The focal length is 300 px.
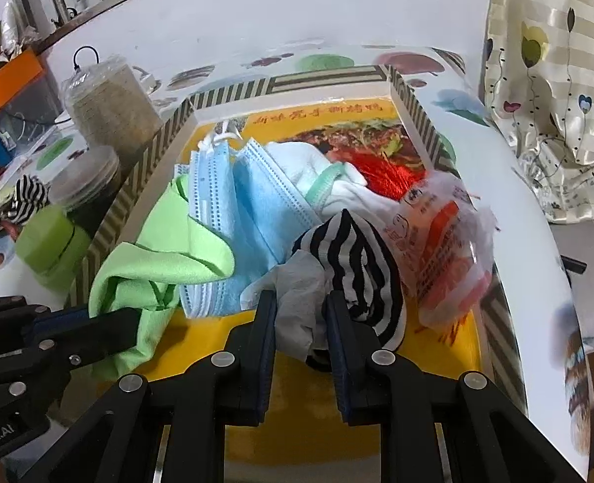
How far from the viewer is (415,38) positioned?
0.418m

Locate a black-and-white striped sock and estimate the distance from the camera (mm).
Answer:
(365,268), 129 mm

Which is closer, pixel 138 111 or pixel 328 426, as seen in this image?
pixel 328 426

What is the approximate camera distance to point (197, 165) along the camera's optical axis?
0.452ft

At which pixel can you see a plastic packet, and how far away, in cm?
(448, 248), 10.8 cm

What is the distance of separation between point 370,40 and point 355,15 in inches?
2.14

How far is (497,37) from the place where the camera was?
0.362m

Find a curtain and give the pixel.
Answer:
(586, 56)

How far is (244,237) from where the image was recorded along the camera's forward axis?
0.137 meters

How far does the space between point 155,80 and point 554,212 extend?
0.832 m

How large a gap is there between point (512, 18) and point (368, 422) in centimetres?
59.3

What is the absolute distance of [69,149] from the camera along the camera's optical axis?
38.2cm

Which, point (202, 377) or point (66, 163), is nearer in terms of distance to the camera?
point (202, 377)

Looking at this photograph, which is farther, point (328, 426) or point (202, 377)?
point (328, 426)

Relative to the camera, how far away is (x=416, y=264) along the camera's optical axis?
12.7 centimetres

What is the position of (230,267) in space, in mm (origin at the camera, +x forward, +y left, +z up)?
(117, 26, -10)

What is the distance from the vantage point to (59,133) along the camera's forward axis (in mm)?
457

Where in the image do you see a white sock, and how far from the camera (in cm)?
[315,169], 16.1 cm

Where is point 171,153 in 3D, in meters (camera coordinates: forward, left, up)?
(0.268, 0.122, 0.084)

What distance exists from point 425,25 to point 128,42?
58.1 cm

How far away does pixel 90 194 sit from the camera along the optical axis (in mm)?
182
